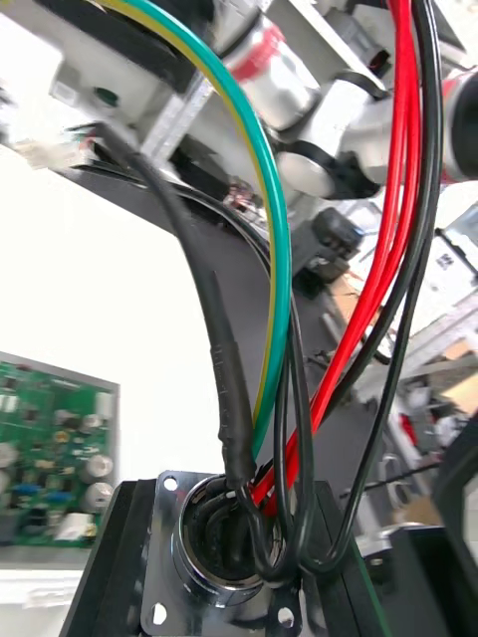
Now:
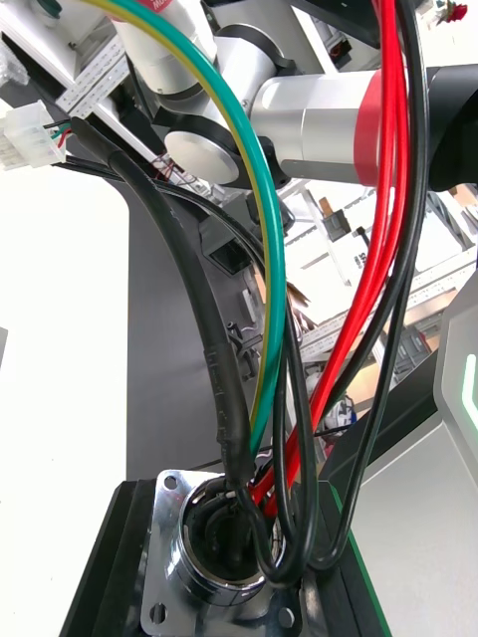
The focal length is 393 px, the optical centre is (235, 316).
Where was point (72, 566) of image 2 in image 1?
hidden
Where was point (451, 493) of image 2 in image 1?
out of view
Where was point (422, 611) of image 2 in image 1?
out of view
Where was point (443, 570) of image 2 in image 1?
out of view
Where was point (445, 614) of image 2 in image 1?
out of view
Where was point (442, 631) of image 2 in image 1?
out of view
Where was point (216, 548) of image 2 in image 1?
on the gripper
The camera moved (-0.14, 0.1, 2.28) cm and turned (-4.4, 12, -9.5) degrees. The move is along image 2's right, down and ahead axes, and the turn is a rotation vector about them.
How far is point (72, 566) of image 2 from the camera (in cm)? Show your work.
Same point in image 1: hidden, so can't triangulate
Depth ≈ 44.1 cm
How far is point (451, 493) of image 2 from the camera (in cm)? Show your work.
Same point in image 1: out of view, so can't triangulate
Depth ≈ 18.0 cm
